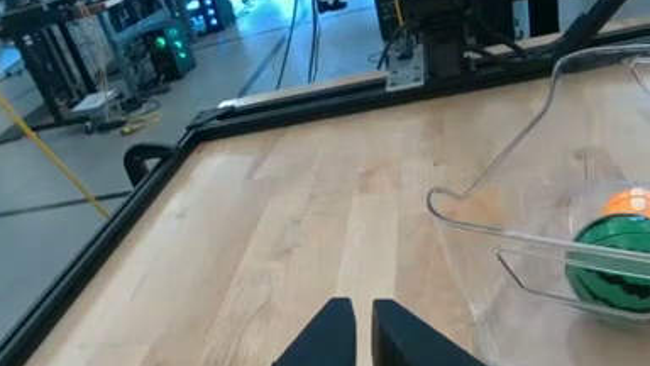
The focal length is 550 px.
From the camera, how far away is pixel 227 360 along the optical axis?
1.240ft

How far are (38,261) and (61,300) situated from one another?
7.133 feet

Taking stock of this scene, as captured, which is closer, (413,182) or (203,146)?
(413,182)

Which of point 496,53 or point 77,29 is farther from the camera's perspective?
point 77,29

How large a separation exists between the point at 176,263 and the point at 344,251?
0.166 m

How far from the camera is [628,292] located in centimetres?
29.5

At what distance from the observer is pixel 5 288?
224.8 cm

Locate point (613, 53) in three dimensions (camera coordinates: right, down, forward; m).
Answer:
(0.344, -0.153, 0.672)

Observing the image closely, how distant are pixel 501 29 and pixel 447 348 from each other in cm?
105.6

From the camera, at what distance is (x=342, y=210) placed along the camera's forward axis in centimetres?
52.5

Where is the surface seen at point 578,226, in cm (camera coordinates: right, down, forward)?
(19.3, 3.3, 41.8)

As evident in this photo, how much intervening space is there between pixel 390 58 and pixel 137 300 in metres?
0.536

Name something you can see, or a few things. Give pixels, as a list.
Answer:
- ball [625,263]

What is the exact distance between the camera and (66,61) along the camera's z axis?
3934mm

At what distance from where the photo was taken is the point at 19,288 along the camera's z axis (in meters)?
2.220

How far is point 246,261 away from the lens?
0.488 meters

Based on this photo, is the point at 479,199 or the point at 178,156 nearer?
the point at 479,199

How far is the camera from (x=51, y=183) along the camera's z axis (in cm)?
324.7
